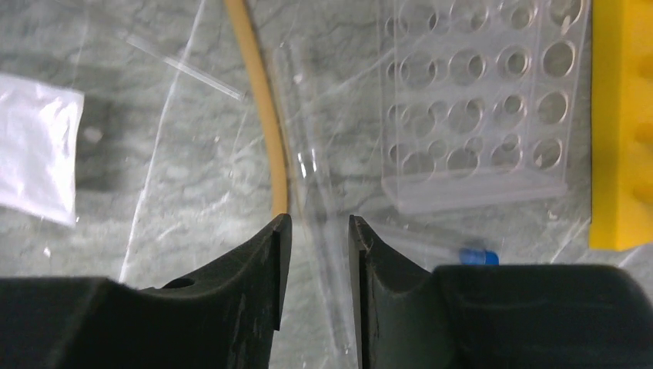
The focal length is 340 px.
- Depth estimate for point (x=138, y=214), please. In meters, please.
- Around 0.166m.
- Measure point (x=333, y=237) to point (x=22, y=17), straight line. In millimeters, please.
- About 166mm.
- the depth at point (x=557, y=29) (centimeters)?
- 15.7cm, roughly.
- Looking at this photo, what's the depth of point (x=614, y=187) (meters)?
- About 0.173m.
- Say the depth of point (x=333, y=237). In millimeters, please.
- Point (x=333, y=237) sits about 181mm away.
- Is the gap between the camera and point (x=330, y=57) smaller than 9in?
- Yes.
